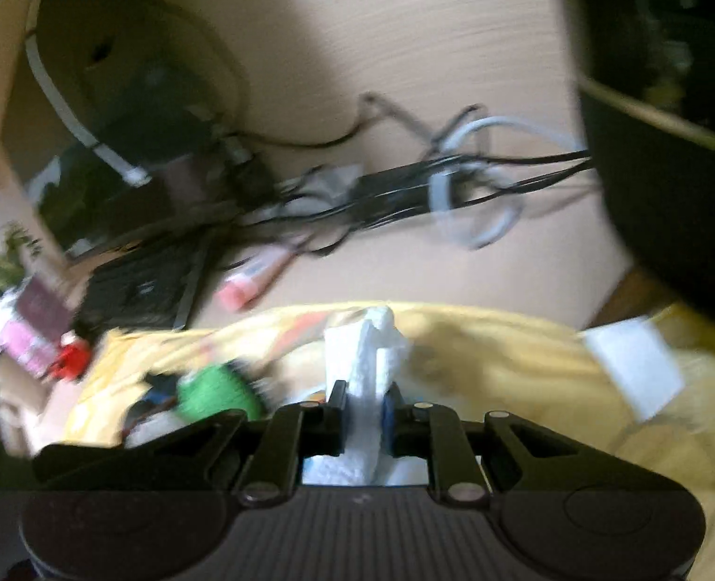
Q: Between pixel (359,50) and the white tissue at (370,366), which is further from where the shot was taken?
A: pixel (359,50)
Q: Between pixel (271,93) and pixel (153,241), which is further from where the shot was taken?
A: pixel (153,241)
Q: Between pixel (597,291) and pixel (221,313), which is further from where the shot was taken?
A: pixel (221,313)
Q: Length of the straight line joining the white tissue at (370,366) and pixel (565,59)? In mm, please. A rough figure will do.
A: 320
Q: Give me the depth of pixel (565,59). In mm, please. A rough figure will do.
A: 227
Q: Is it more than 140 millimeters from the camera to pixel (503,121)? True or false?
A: true
